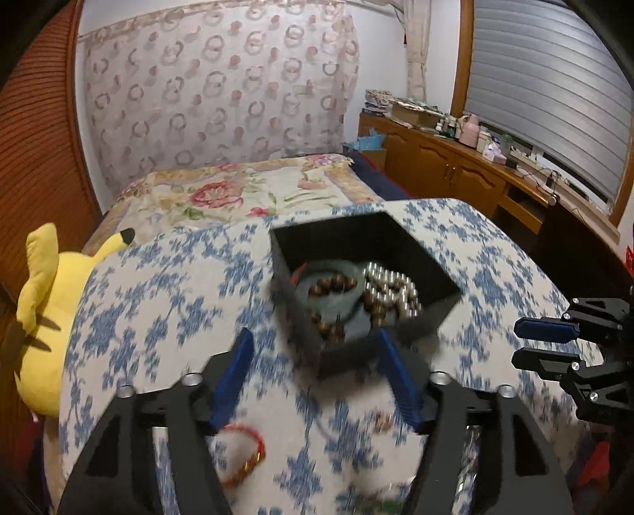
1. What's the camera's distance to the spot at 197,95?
about 1.350 metres
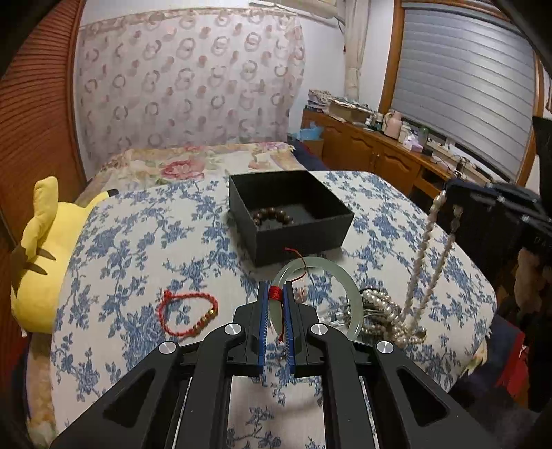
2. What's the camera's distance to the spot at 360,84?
about 1.728 metres
